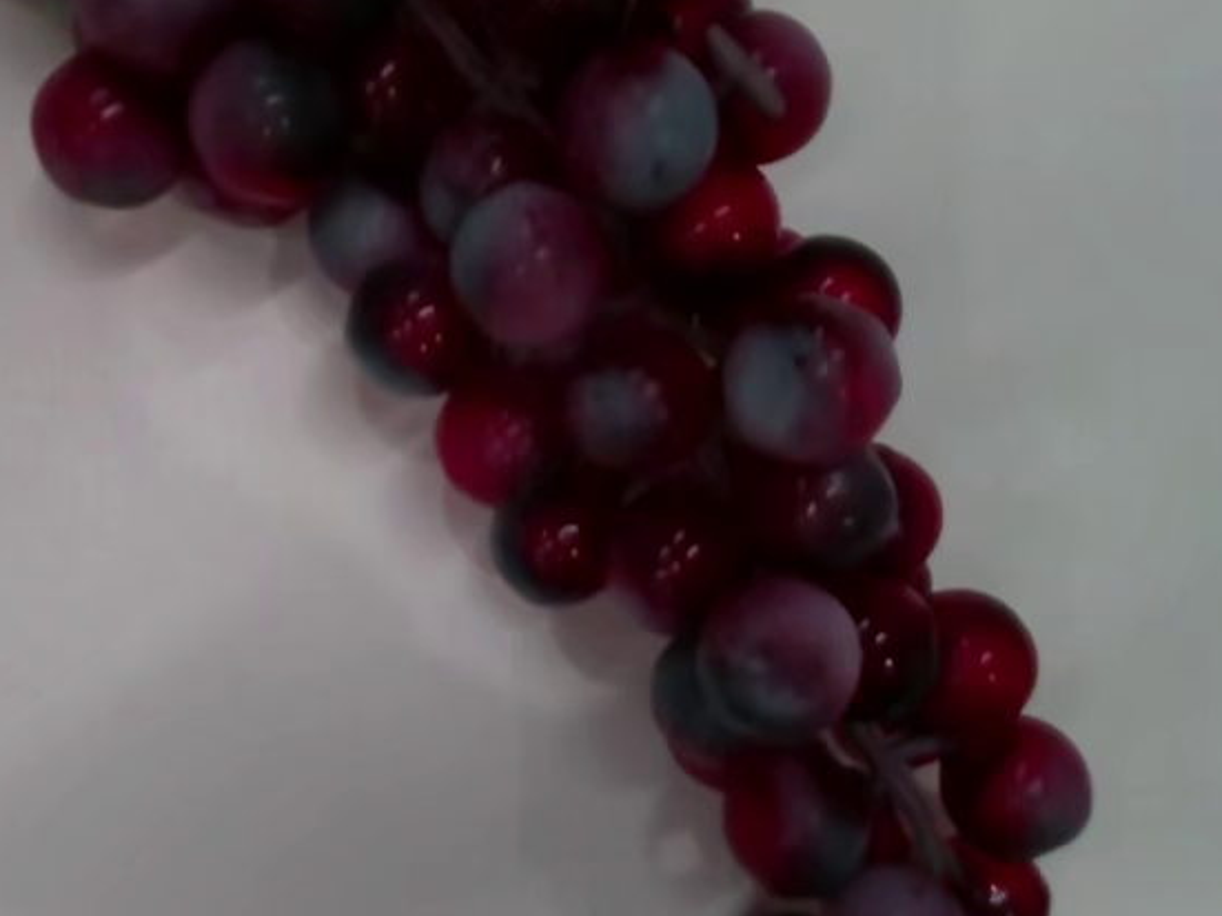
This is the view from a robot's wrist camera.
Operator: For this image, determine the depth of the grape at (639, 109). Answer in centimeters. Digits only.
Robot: 14.5
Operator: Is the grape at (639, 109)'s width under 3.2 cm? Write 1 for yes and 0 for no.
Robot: 1
